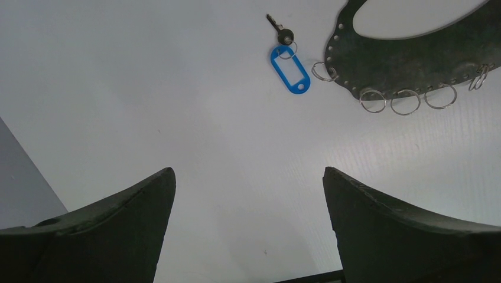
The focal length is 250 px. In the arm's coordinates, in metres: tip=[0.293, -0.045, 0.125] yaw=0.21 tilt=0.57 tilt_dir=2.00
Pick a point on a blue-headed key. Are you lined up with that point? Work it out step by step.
Blue-headed key: at (288, 67)
Spot straight below the gripper: (266, 123)
Error right in the image ≈ 0.020 m
Error up in the image ≈ 0.055 m
Image right, in the arm's axes = (cos(yaw), sin(yaw)) = (cos(0.21), sin(0.21)) = (0.978, 0.208)
Image up, in the arm's axes = (-sin(yaw), cos(yaw)) = (-0.208, 0.978)
Move = error right * image right + error up * image up = 0.020 * (0.978, 0.208) + 0.055 * (-0.208, 0.978) = (0.008, 0.058) m
Goal = tip + move = (0.293, -0.045) + (0.008, 0.058) = (0.301, 0.013) m
Distance to move = sqrt(0.008^2 + 0.058^2) = 0.059 m
Lined up (within 0.02 m)? 0.059 >= 0.02, so no
